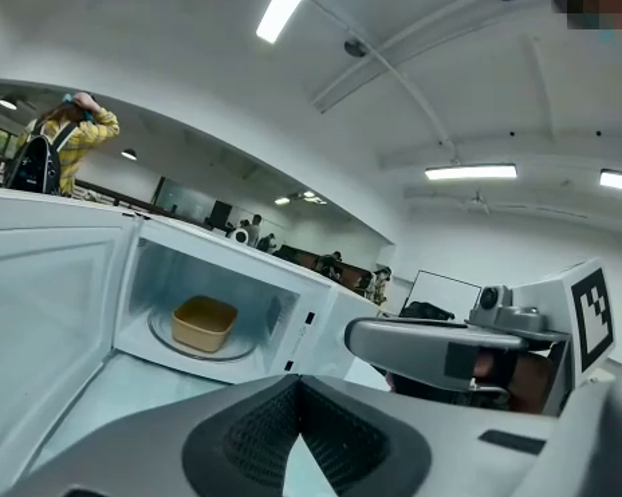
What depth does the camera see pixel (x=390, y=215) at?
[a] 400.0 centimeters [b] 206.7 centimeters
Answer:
[a] 400.0 centimeters
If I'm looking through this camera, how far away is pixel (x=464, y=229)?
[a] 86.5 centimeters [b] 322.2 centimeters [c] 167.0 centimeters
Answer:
[b] 322.2 centimeters
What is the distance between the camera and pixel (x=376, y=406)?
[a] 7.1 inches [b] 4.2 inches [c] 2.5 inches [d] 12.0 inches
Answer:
[c] 2.5 inches
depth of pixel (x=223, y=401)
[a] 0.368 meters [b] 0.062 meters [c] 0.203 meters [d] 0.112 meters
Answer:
[b] 0.062 meters
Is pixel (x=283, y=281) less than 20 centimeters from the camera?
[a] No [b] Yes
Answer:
[a] No
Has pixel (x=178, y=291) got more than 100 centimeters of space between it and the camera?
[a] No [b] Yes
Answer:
[a] No
